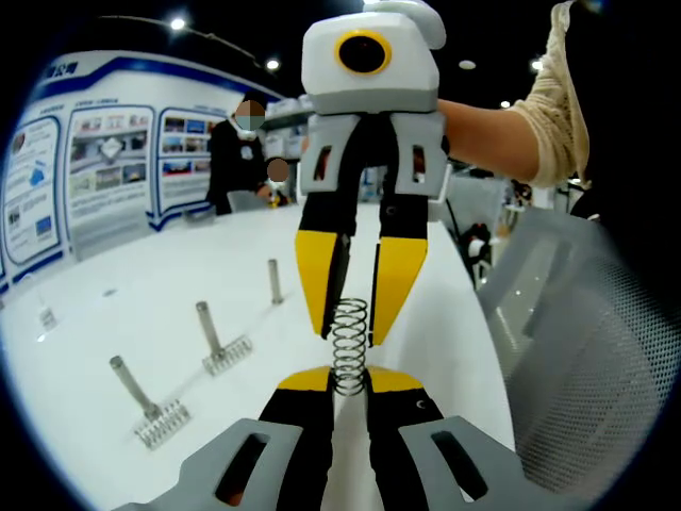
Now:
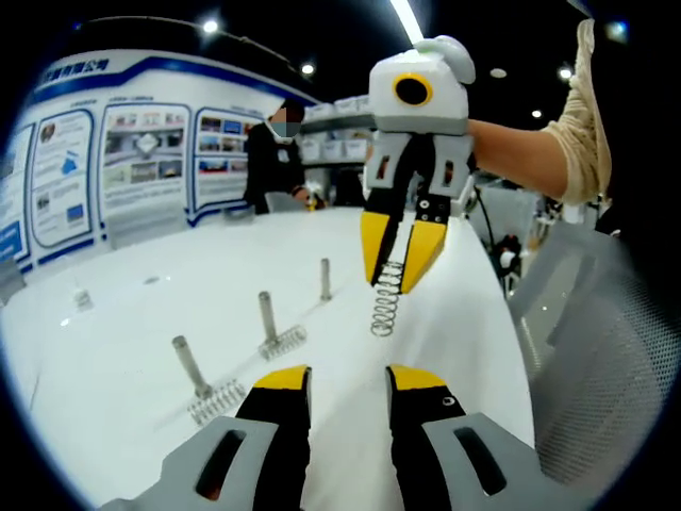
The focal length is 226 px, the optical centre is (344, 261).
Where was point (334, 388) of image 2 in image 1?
hidden
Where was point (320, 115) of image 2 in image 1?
[284, 110]
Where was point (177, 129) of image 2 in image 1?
[140, 131]
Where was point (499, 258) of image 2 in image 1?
[467, 246]
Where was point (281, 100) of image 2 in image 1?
[243, 95]
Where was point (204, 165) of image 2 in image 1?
[168, 167]
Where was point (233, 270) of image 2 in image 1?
[187, 276]
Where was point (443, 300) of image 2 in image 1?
hidden
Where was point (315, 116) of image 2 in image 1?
[279, 112]
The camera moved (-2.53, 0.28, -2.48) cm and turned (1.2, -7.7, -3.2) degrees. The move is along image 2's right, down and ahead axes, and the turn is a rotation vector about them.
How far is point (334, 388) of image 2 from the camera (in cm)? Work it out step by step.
Same point in image 1: hidden, so can't triangulate
Estimated depth ≈ 16.4 cm
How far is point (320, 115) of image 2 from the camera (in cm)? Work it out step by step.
Same point in image 1: (284, 110)
Lens distortion: too large to triangulate
Estimated depth ≈ 226.5 cm
